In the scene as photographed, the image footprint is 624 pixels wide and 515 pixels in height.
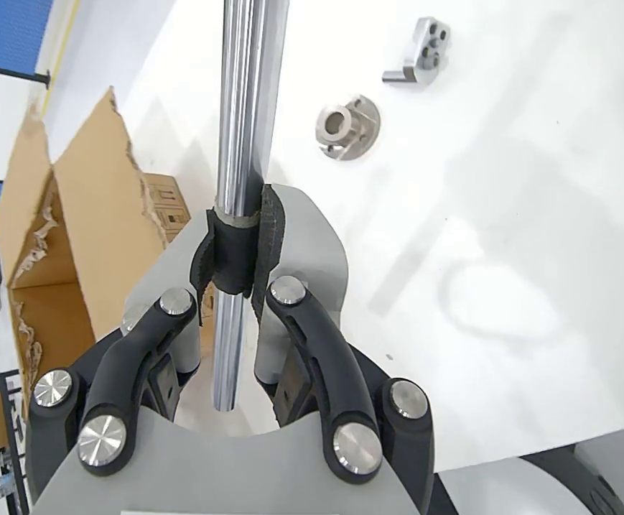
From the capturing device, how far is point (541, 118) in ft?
0.714

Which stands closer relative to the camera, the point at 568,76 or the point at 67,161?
the point at 568,76

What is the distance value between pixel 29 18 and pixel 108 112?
3.069 meters

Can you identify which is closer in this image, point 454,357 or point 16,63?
point 454,357

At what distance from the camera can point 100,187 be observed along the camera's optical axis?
0.265 meters

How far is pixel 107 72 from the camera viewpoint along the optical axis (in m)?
1.755

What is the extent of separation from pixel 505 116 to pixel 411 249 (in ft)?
0.355

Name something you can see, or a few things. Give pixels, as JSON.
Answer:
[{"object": "small metal bracket", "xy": [419, 54]}, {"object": "round flanged hub", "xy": [347, 126]}, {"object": "long shiny steel rod", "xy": [254, 42]}]

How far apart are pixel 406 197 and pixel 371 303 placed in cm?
9.0

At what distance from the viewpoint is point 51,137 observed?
7.849 feet

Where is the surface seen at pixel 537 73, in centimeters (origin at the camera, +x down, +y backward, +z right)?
(-11.1, -21.4, 13.9)

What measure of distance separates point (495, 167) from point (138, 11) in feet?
6.766

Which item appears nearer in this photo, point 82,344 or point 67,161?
point 67,161

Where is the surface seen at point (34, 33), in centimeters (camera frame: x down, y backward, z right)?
(-173.1, -204.3, -216.0)

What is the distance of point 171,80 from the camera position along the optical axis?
1.421 ft

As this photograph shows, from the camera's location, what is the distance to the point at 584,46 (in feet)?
0.655

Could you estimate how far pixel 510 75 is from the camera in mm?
222

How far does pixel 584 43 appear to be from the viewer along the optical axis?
0.199m
